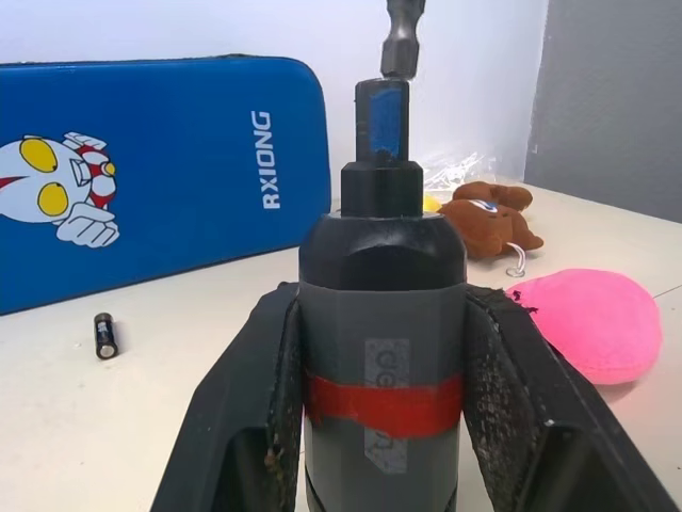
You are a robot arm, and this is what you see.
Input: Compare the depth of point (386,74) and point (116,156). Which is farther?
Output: Point (116,156)
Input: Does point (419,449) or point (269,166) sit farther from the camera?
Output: Point (269,166)
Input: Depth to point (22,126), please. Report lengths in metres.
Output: 0.324 meters
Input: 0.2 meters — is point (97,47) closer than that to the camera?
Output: No
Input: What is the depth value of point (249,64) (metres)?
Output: 0.392 meters
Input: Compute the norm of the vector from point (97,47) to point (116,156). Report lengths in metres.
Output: 0.173 meters
